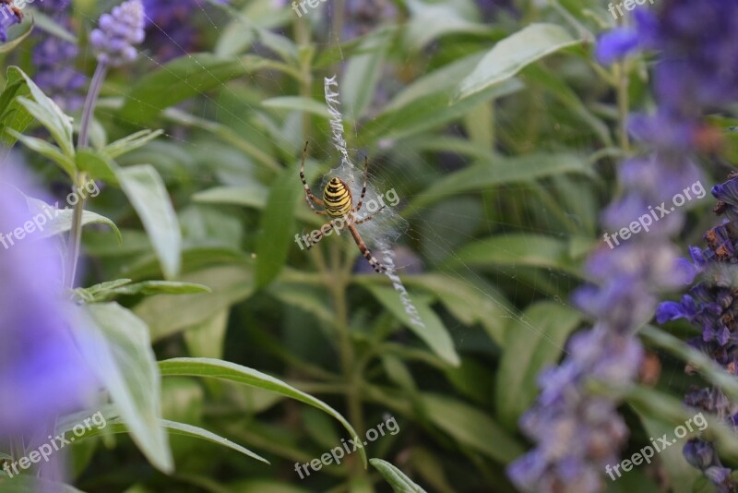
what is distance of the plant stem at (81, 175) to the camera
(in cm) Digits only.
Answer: 32.6
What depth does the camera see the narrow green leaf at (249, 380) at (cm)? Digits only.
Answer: 33.0
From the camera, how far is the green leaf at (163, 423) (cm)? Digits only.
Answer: 32.0
